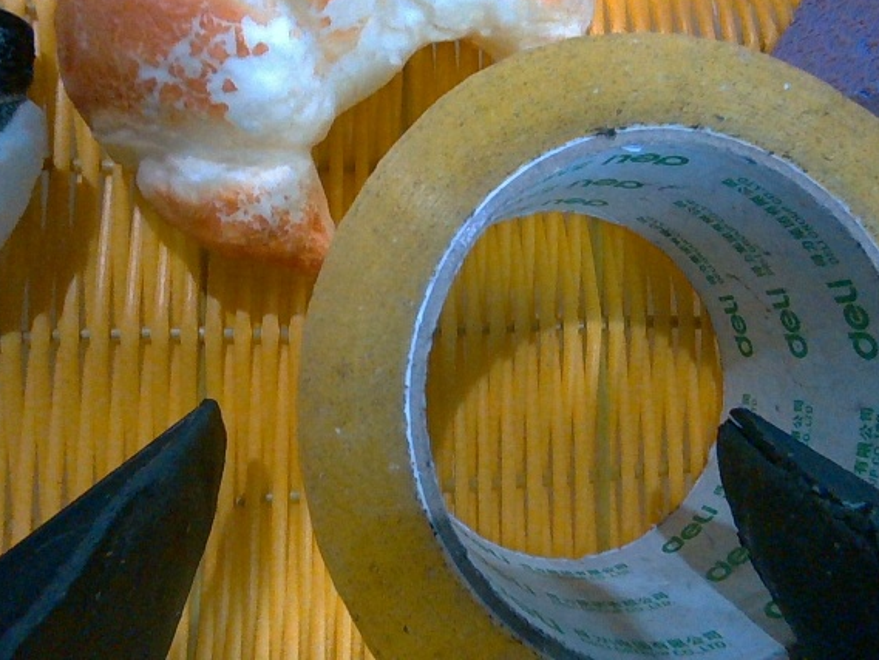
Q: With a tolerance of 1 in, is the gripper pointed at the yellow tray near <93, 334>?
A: No
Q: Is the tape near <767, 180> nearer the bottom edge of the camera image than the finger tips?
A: No
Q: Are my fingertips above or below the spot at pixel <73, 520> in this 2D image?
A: Above
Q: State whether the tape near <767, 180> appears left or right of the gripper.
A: Right
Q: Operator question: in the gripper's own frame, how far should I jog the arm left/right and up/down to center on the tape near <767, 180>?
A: 4.6 cm to the right; 3.8 cm up
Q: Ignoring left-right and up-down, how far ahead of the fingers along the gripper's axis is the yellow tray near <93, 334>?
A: 2.6 cm
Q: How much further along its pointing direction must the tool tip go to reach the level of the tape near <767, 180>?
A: 1.3 cm
